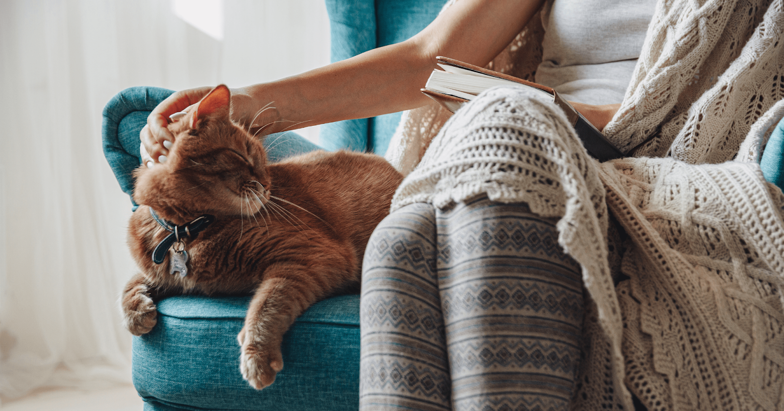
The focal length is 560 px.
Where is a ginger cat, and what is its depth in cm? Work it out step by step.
Position in the image: (251, 229)
Edges: (129, 242), (387, 212)
Apparent size = √((387 − 129)² + (242 − 212)²) = 260 px
Real size ≈ 31.1 cm
Distance from the camera = focal length × real size / apparent size = 560 × 31.1 / 260 = 67.0 cm
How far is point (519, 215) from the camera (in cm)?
43.0
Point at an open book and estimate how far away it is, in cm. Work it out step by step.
Position in the image: (483, 80)
Edges: (433, 70), (623, 153)
Apparent size = √((623 − 433)² + (153 − 70)²) = 207 px
Real size ≈ 21.2 cm
Distance from the camera = focal length × real size / apparent size = 560 × 21.2 / 207 = 57.4 cm
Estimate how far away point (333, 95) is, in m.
0.775
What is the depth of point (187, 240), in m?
0.654
